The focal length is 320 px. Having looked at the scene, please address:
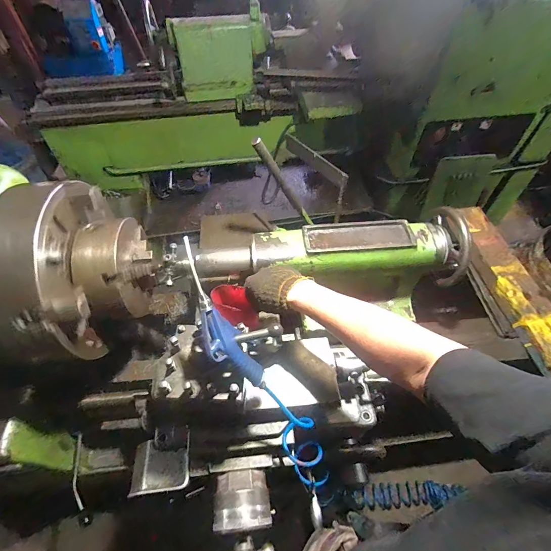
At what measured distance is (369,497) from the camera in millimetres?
1333

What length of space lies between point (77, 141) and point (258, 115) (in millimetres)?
910

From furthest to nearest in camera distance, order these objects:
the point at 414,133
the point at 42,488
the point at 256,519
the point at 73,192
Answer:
the point at 414,133, the point at 42,488, the point at 73,192, the point at 256,519

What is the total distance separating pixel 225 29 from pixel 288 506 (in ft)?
6.252

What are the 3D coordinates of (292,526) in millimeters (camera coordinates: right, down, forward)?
(62, 926, 1165)

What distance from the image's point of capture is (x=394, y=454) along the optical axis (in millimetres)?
1338

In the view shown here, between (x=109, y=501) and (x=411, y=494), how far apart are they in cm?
124.6

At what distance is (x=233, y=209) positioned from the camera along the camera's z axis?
1950 mm

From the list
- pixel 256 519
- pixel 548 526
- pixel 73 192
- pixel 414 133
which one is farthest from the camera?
pixel 414 133

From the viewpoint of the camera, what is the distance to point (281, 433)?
639 millimetres

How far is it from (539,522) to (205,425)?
55.3 cm

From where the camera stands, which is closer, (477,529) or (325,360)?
(477,529)

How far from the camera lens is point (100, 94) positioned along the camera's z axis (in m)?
1.626

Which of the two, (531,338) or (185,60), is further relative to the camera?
(185,60)

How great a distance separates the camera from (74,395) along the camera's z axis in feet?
3.053

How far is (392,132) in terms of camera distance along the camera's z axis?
174.9cm

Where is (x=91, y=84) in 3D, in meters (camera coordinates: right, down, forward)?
(-0.926, -0.962, 1.590)

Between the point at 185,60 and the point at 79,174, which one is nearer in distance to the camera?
the point at 185,60

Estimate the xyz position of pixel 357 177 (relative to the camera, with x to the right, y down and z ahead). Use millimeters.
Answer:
(540, -647, 2091)

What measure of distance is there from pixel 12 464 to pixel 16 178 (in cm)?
67.5

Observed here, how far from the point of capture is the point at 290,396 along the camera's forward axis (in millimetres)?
647

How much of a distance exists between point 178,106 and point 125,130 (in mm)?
322

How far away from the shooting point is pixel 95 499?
127.7cm
